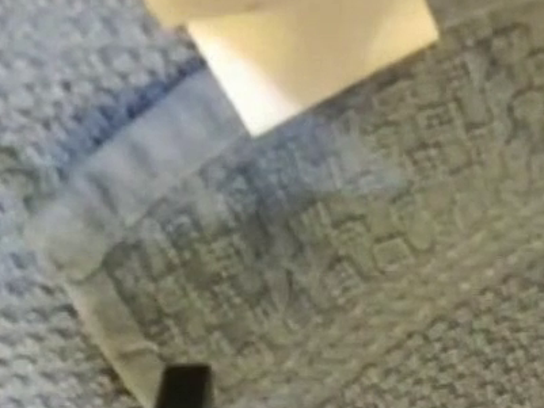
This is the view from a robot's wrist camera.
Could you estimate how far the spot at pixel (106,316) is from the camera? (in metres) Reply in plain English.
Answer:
The camera is 0.168 metres from the spot at pixel (106,316).
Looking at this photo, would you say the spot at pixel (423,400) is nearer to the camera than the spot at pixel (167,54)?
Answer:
No.
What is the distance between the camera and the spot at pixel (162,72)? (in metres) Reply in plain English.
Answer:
Approximately 0.162 metres.
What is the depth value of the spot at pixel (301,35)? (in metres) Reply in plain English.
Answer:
It's 0.158 metres away.
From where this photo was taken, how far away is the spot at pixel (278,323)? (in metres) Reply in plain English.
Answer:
It's about 0.182 metres away.
